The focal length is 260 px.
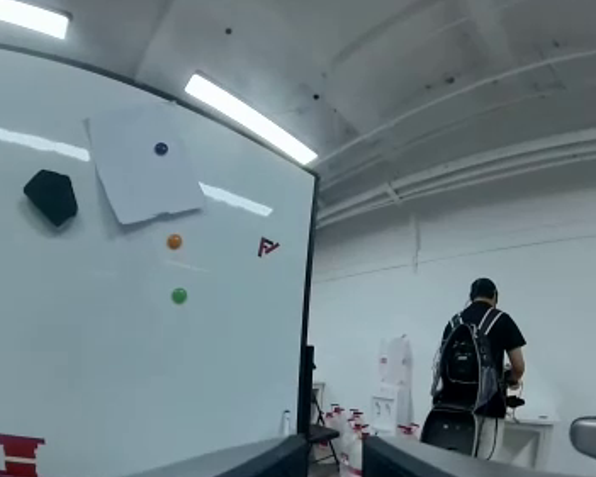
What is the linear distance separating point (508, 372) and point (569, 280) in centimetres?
126.2

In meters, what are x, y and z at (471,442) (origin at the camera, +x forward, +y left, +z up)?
(0.766, -0.800, -0.912)

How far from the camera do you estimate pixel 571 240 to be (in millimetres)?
1573

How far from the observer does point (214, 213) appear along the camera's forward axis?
655 mm

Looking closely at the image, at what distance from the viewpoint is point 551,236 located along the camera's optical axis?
5.680 feet

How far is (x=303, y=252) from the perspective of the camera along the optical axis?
0.787m

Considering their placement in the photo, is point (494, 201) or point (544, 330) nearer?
point (544, 330)

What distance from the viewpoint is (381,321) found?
2.719 m

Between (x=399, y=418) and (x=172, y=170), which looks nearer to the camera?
(x=172, y=170)

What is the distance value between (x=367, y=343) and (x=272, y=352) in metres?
2.457

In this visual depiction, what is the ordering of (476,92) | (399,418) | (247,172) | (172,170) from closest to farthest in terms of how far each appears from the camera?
(172,170) < (247,172) < (399,418) < (476,92)

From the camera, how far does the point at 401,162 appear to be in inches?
125.41

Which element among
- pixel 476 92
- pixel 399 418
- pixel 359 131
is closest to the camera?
pixel 399 418

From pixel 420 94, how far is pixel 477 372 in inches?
111.42

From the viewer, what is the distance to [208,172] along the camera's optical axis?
677 mm

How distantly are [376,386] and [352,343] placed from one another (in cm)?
62.4

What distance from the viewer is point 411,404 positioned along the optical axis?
2.022 m

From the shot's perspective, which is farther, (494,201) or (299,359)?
(494,201)

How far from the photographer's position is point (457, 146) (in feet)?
8.705

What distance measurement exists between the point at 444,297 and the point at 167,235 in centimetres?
254.4

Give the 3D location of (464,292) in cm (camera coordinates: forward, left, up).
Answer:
(216.2, -163.0, -46.5)

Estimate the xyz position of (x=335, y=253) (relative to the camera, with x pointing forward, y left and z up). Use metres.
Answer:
(3.757, -0.541, -0.213)

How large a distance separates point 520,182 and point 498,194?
26.8cm
